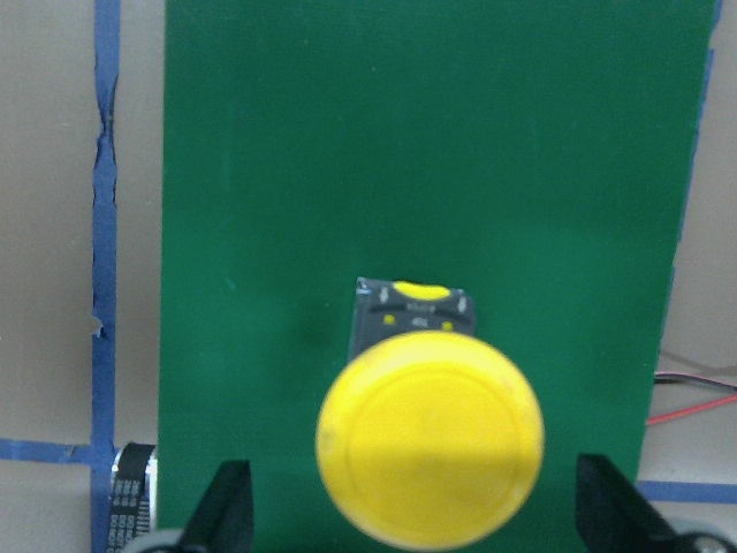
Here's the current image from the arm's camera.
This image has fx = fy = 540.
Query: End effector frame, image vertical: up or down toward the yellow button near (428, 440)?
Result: I'd say up.
